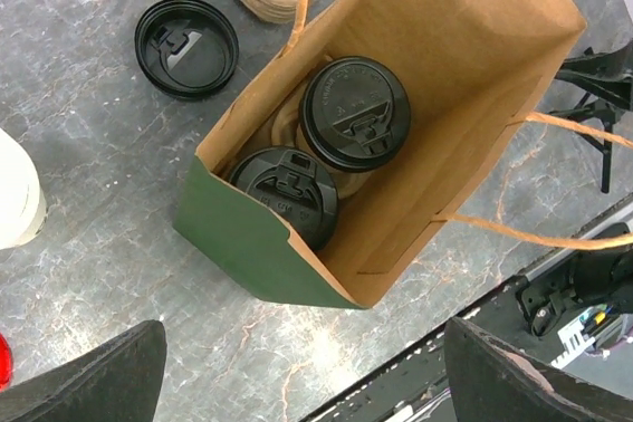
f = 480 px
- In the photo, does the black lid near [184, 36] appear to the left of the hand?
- yep
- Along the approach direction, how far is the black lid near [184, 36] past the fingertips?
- About 0.374 metres.
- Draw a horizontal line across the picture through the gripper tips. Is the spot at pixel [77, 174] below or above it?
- Above.
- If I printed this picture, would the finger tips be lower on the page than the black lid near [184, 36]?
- Yep.
